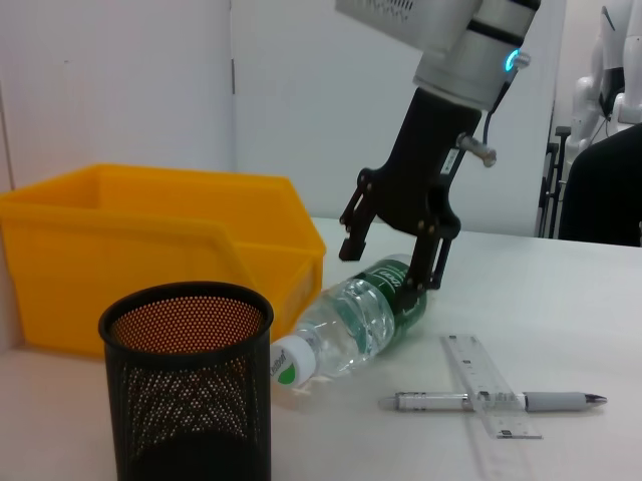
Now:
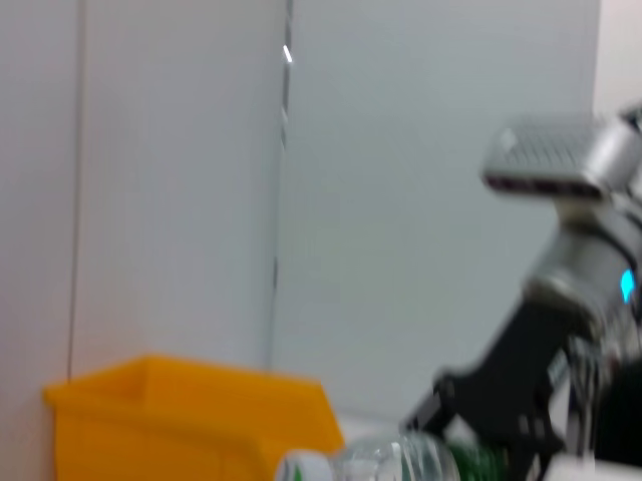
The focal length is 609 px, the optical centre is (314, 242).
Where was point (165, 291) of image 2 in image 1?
[124, 128]
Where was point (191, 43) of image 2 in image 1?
out of view
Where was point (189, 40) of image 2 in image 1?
out of view
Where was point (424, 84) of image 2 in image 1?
out of view
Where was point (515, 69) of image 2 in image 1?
out of view
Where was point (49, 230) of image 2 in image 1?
out of view
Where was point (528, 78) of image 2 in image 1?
out of view
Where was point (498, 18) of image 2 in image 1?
out of view
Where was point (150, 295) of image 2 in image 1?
[109, 132]
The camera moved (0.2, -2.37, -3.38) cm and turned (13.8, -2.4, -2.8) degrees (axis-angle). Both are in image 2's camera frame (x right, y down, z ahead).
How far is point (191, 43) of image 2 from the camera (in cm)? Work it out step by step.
Match in image 1: out of view, so can't triangulate
Estimated depth ≈ 65.2 cm
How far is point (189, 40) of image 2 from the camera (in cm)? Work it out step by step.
Match in image 1: out of view, so can't triangulate
Estimated depth ≈ 64.7 cm
